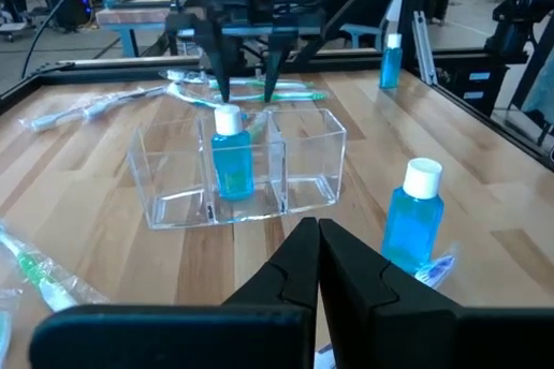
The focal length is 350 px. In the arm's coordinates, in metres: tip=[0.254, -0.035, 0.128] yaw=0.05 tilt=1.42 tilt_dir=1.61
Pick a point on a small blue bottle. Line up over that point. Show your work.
Small blue bottle: at (232, 153)
Spot straight below the gripper: below the picture
Error right in the picture: about -0.059 m
Error up in the picture: about 0.218 m
Picture right, in the arm's axes = (cos(yaw), sin(yaw)) = (cos(0.05), sin(0.05)) = (0.999, 0.050)
Picture up, in the arm's axes = (-sin(yaw), cos(yaw)) = (-0.050, 0.999)
Move = error right * picture right + error up * picture up = -0.059 * (0.999, 0.050) + 0.218 * (-0.050, 0.999) = (-0.070, 0.215) m
New position = tip + move = (0.254, -0.035) + (-0.070, 0.215) = (0.184, 0.180) m
Length of the move = sqrt((-0.070)^2 + 0.215^2) = 0.226 m
Lined up to begin with (within 0.02 m)? 0.226 >= 0.02, so no
